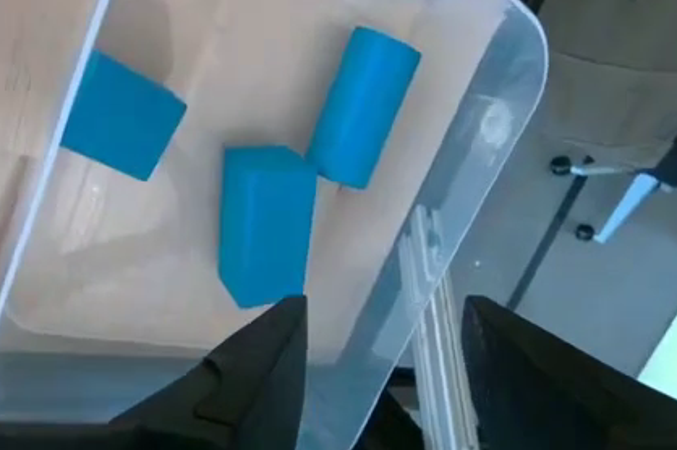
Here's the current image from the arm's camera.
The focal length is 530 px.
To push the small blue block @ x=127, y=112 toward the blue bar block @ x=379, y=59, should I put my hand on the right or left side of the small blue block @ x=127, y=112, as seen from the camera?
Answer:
left
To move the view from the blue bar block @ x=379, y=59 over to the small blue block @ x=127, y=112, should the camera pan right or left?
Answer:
left
